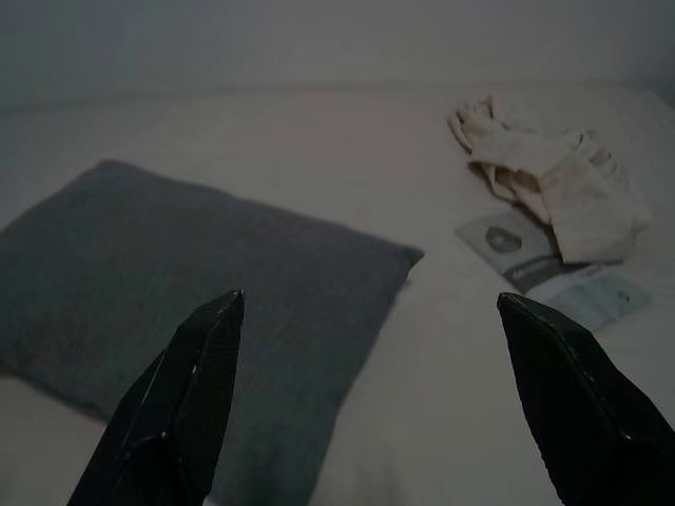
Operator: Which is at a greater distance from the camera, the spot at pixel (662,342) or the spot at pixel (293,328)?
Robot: spot at pixel (662,342)
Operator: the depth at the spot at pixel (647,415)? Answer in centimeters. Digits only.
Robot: 6.9
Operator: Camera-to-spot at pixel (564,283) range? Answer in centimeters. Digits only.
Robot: 49.0
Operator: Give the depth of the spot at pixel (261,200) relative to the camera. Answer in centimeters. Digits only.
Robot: 59.6
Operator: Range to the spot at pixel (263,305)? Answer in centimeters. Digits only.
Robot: 35.4
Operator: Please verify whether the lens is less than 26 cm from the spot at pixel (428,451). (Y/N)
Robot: N
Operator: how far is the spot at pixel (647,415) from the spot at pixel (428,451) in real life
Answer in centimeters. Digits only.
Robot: 31.3
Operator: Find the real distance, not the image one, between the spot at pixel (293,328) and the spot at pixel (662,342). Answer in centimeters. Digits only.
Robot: 37.6
